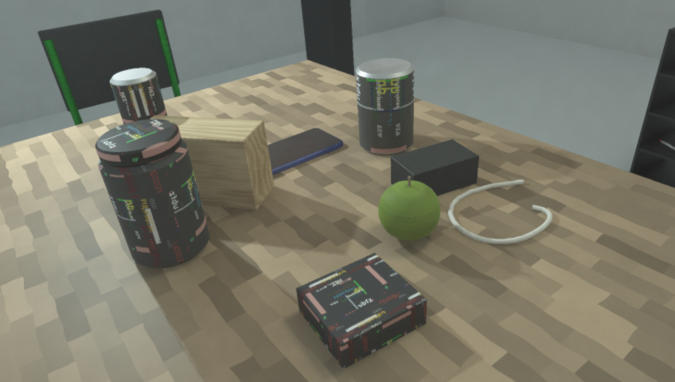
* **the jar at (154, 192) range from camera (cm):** 43
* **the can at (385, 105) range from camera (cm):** 61
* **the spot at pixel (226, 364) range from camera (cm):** 38
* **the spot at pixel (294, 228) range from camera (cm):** 52
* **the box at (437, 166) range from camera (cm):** 54
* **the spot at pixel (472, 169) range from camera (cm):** 56
